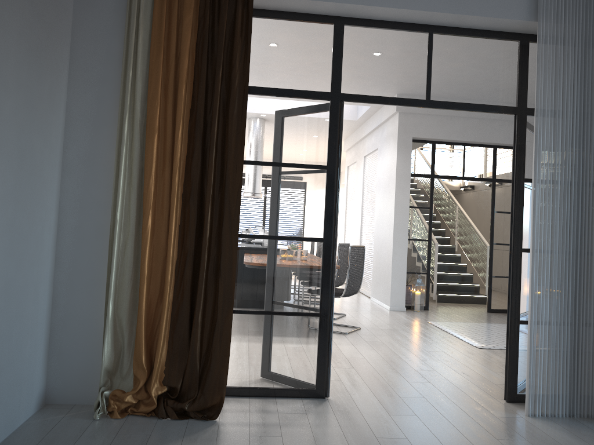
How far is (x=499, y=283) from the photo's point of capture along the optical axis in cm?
827

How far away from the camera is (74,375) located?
321cm

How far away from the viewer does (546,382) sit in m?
3.47

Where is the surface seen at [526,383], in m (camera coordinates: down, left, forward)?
(1.17, -1.54, 3.46)

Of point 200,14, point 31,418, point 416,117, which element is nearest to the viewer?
point 31,418

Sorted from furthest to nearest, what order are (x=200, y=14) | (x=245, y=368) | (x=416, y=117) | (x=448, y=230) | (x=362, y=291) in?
(x=448, y=230)
(x=362, y=291)
(x=416, y=117)
(x=245, y=368)
(x=200, y=14)

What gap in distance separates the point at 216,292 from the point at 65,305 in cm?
96

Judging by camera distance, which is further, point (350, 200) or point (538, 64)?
point (350, 200)

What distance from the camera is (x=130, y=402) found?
3.07m

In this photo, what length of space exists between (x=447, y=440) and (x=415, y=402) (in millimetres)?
636

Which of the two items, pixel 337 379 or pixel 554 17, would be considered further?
pixel 337 379

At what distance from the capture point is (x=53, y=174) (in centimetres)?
313

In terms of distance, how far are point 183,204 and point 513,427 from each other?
8.16ft

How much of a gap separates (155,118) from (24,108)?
0.76 m

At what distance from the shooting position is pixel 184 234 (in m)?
3.22

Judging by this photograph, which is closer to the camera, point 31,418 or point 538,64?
point 31,418

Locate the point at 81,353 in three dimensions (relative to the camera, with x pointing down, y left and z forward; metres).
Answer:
(0.91, 1.35, 3.22)

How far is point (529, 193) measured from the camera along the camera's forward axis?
3776 millimetres

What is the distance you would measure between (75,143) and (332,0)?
193 centimetres

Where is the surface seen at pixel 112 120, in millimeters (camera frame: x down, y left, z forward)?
(-566, 1183, 3293)

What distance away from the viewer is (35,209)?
288 centimetres

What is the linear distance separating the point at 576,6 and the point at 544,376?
2.56 meters

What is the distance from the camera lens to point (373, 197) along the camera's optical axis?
9.46 meters
